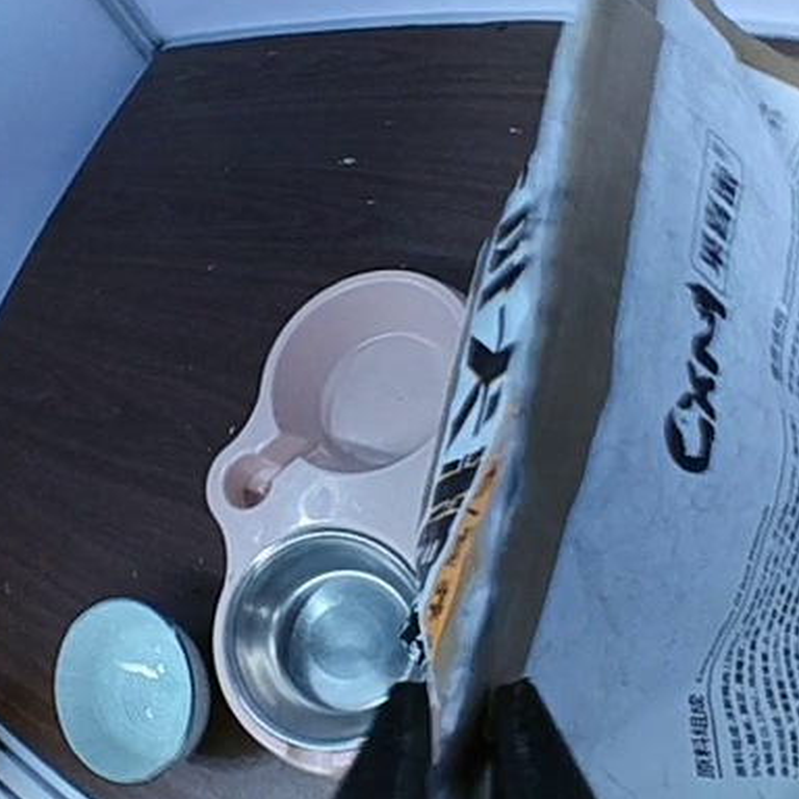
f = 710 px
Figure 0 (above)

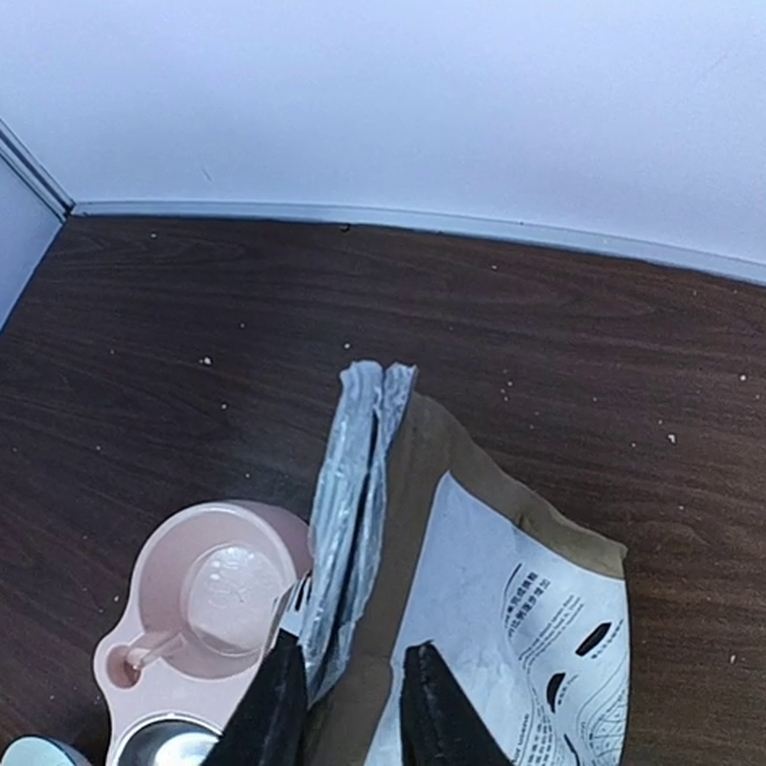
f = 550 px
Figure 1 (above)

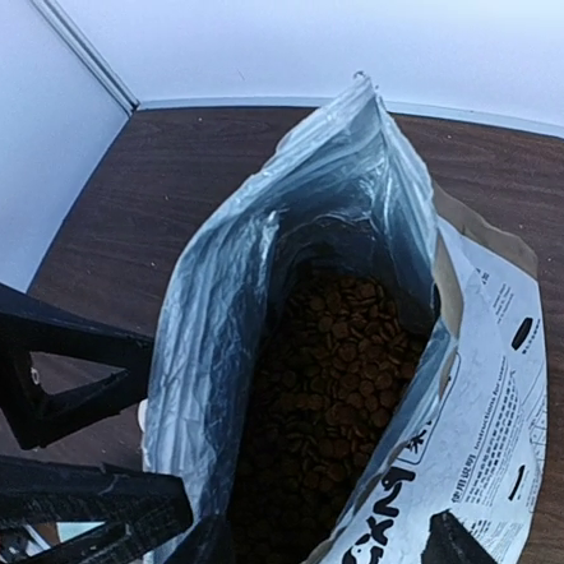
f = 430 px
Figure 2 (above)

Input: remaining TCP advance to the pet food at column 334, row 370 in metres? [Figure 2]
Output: Around 0.11 metres.
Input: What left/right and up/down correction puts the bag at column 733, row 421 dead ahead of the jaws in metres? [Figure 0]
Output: Right 0.06 metres / up 0.01 metres.
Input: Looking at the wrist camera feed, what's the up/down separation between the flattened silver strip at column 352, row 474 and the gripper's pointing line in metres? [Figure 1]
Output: Up 0.02 metres.
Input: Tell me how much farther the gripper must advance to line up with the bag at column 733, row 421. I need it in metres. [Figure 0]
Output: Around 0.06 metres.
